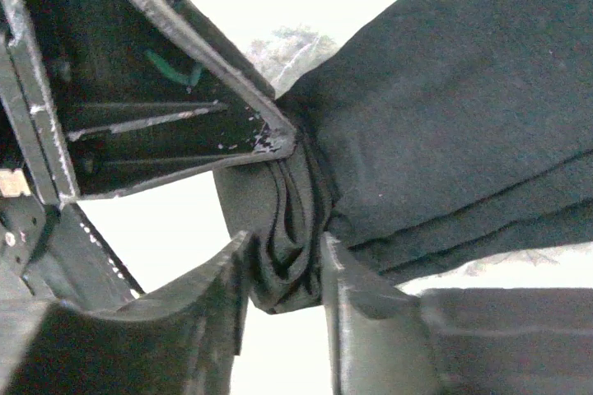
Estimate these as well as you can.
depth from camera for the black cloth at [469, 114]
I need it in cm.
12.0 cm
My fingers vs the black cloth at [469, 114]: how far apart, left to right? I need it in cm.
right by 6.2 cm
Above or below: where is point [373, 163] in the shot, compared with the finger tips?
above
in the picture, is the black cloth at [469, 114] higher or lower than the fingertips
higher
